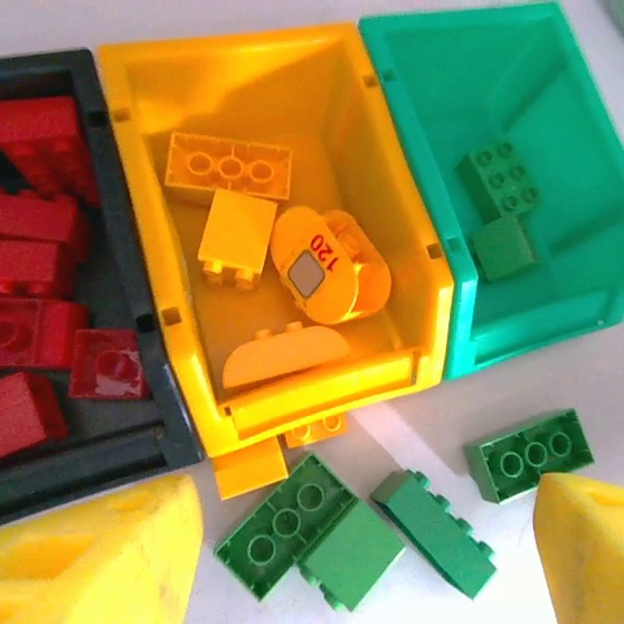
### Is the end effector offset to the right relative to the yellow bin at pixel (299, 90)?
Yes.

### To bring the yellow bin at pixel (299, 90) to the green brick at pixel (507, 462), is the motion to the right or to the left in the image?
right

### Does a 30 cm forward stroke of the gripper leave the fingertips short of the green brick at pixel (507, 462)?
No.

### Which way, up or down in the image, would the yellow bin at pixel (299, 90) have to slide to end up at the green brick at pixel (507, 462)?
down

